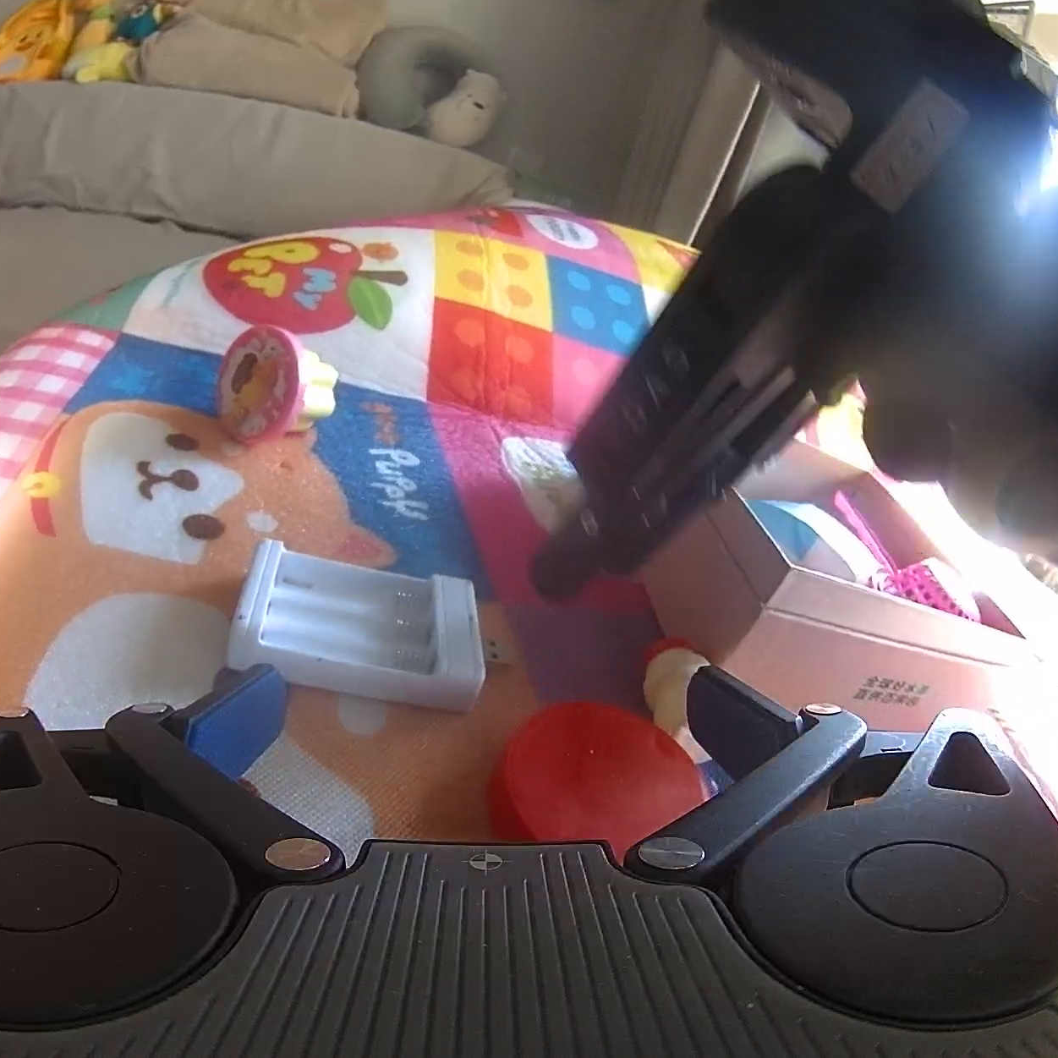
Question: In the photo, is the white plastic holder located at column 333, row 624 right or left of the red disc?
Answer: Left.

Question: From the viewpoint of the camera, is the white plastic holder located at column 333, row 624 to the right or left of the pink box located at column 808, row 636?
Answer: Left.

